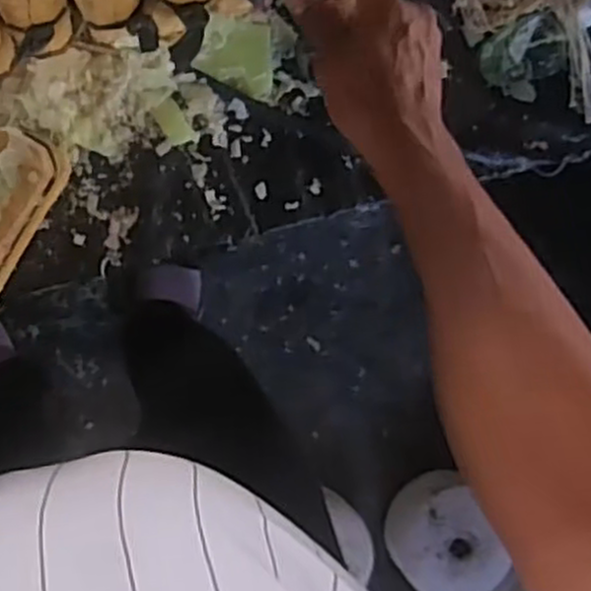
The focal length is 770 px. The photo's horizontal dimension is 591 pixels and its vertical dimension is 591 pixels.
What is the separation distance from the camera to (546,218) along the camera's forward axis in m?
0.974

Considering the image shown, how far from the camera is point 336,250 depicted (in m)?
1.497

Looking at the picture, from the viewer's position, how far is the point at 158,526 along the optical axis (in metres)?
0.332

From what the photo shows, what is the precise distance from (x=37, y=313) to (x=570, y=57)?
1022mm

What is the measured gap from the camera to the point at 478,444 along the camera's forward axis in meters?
0.464

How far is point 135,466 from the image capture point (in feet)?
1.285

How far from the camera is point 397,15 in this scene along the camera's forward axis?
1.605 feet

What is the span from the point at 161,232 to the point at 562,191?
0.508 metres

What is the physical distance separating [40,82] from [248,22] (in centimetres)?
18.2

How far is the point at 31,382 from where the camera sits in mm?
1387

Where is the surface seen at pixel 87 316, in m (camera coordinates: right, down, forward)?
(-0.388, 0.037, 1.403)

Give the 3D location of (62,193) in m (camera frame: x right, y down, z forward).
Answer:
(-0.192, -0.083, 0.609)

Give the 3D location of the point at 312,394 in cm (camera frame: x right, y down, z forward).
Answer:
(2.1, 17.9, 152.8)

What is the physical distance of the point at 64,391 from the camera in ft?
4.613

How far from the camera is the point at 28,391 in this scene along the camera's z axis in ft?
4.535

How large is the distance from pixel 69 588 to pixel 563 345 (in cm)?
29.5
